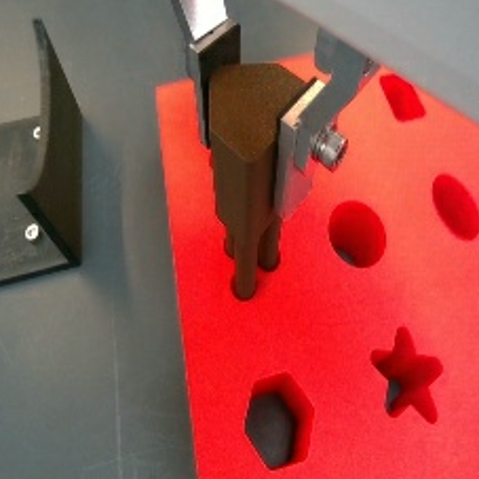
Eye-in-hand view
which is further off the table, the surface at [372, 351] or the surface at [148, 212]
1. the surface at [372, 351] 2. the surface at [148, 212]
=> 1. the surface at [372, 351]
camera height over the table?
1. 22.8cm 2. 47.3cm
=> 1. 22.8cm
